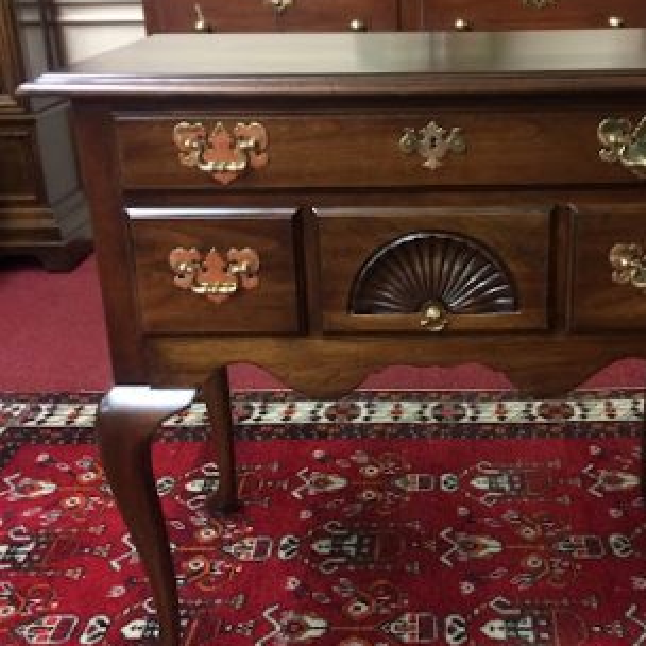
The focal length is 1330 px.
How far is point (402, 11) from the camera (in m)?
2.775
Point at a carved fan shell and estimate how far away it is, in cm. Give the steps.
Location: (432, 277)
Opposite edges: (358, 277), (511, 281)
Apparent span = sqrt((511 - 358)^2 + (281 - 277)^2) = 153 px
Physical span: about 16.4 cm
Depth = focal length * physical span / apparent span = 1330 * 16.4 / 153 = 142.6 cm
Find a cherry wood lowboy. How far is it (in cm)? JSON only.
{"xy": [434, 232], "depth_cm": 139.5}
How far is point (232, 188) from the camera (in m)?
1.381
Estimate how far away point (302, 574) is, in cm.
177.6
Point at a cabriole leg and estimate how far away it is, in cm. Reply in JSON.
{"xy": [145, 511], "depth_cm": 149.4}
